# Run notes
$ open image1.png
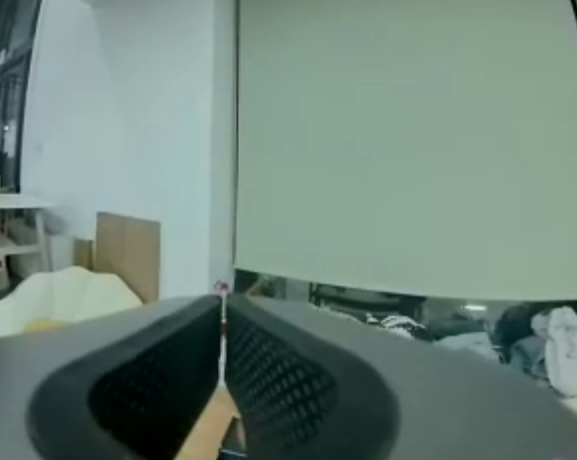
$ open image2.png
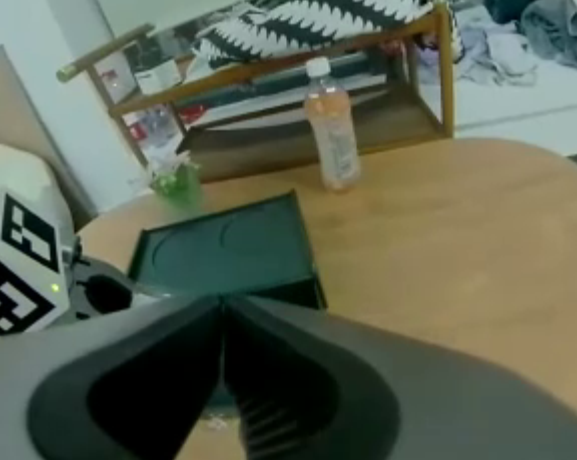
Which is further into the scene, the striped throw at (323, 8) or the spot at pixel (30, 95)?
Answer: spot at pixel (30, 95)
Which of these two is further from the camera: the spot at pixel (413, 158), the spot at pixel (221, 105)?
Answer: spot at pixel (221, 105)
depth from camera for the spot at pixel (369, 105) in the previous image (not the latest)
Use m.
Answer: 1.34
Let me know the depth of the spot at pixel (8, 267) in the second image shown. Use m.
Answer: 0.14
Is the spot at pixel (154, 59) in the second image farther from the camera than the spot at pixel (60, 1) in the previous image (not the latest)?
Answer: no
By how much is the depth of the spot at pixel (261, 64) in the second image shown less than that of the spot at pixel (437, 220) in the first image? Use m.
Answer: 0.89
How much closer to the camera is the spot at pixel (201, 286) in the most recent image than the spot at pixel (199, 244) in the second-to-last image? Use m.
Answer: 1.19
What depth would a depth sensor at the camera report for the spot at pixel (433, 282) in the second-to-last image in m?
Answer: 1.38
